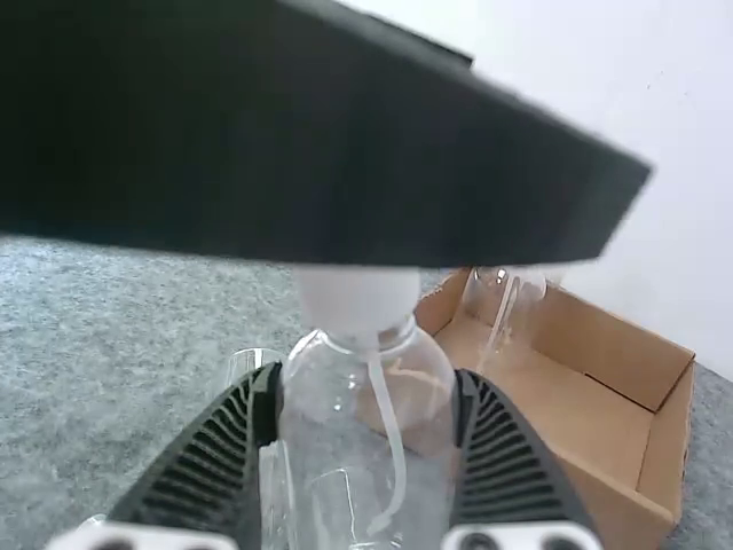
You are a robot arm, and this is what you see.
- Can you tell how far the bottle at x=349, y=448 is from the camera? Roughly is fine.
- roughly 117 millimeters
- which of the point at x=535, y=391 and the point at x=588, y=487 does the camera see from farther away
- the point at x=535, y=391
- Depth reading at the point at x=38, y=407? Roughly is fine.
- roughly 252 millimeters
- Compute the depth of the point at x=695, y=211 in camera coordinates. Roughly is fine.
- roughly 412 millimeters
